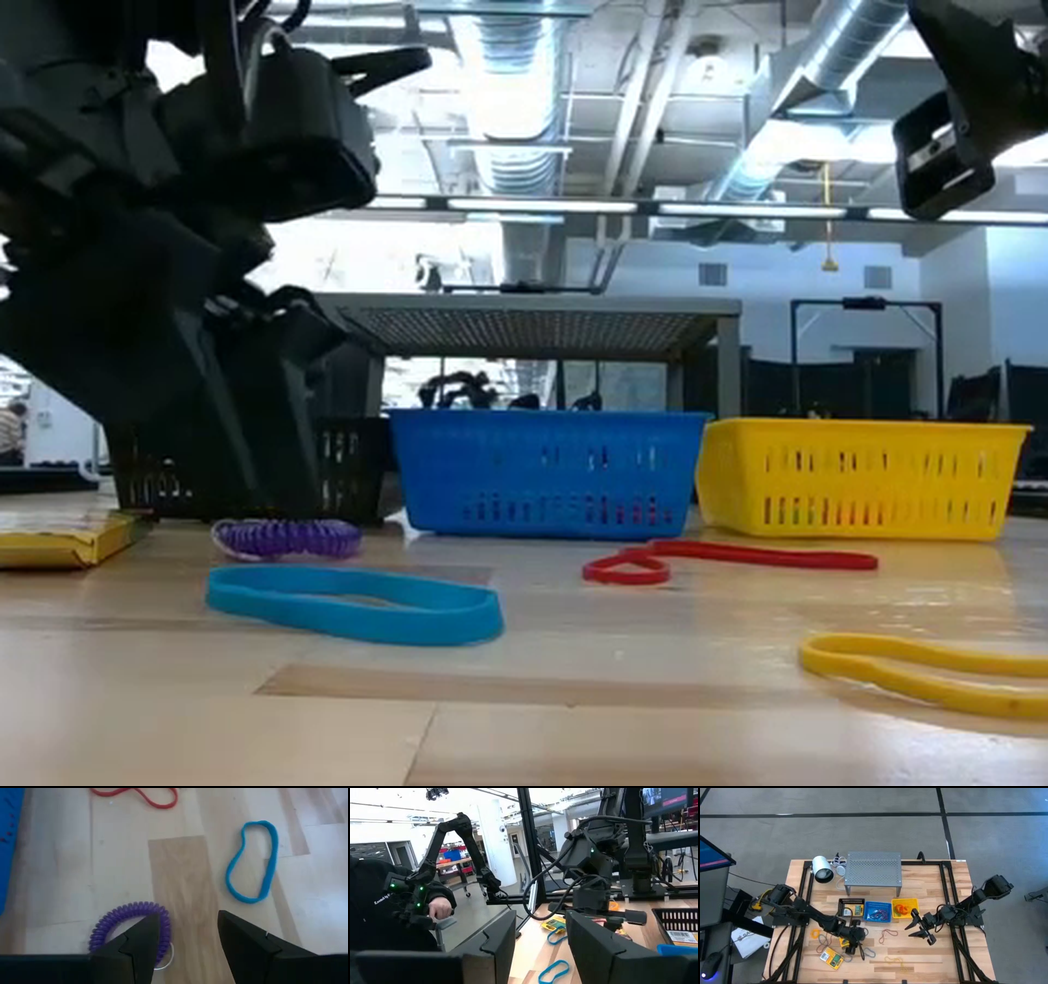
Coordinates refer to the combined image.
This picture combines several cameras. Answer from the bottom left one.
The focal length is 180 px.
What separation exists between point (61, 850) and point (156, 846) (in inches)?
2.78

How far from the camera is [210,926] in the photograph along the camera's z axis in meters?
0.126

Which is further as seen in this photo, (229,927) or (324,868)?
(324,868)

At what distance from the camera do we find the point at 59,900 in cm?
12.2

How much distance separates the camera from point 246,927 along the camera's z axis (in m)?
0.080

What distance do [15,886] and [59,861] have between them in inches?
1.30

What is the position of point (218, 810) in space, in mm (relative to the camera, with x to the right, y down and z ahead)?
(37, -66, 150)

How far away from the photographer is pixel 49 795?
0.141 meters

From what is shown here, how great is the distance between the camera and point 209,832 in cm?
14.4

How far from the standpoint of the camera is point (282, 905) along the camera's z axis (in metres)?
0.134

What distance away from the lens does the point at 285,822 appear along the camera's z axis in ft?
0.499

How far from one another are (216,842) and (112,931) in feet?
0.338

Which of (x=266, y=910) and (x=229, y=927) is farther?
(x=266, y=910)

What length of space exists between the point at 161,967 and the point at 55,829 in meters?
0.129

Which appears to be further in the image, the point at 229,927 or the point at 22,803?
the point at 22,803

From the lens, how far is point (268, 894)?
0.135 meters

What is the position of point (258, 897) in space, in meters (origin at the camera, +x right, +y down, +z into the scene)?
(0.063, 0.008, 0.132)

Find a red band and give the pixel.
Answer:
[160, 806]
